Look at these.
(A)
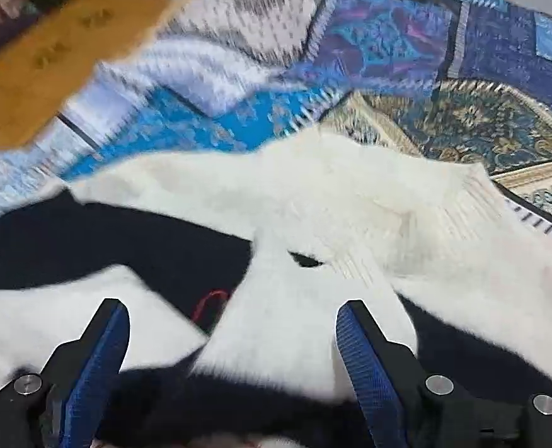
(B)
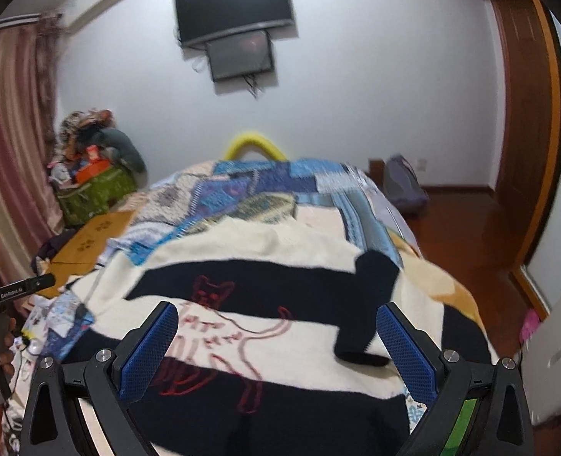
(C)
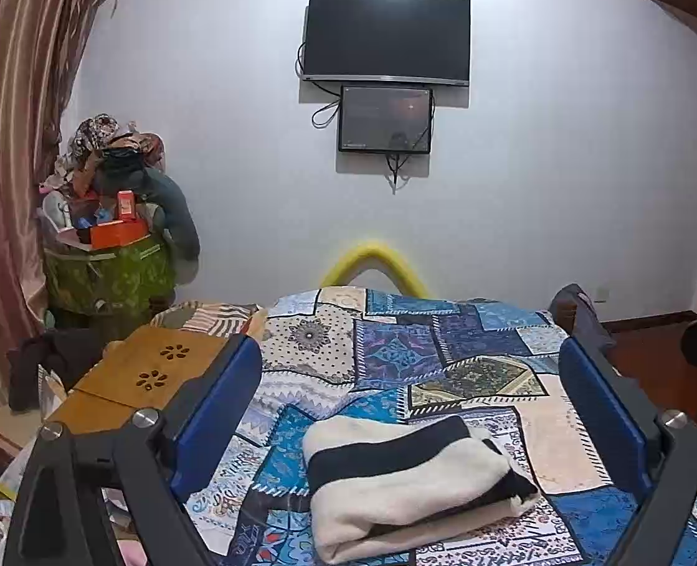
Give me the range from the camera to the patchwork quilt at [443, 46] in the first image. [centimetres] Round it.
45 cm
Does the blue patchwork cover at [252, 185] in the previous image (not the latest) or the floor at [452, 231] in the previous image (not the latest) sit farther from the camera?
the floor
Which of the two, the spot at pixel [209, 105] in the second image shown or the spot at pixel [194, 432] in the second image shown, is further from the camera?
the spot at pixel [209, 105] in the second image shown
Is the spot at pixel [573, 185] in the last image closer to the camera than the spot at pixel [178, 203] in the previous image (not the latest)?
no
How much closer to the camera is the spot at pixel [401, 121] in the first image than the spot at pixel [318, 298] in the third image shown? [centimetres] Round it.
73 cm
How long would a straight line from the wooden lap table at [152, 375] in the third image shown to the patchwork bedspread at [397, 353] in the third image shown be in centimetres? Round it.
57 cm
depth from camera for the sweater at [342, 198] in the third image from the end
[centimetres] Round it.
25 cm
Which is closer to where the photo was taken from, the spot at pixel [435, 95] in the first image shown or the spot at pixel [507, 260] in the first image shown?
the spot at pixel [507, 260] in the first image shown
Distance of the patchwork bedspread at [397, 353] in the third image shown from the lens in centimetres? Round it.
85 cm
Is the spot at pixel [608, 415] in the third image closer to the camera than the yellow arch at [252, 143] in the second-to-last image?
yes
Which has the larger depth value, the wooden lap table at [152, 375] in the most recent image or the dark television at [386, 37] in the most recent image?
the dark television
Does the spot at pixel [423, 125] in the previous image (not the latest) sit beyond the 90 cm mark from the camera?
yes
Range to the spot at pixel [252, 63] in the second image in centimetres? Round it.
119 cm
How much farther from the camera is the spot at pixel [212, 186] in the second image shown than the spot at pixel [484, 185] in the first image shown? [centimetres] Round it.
58 cm
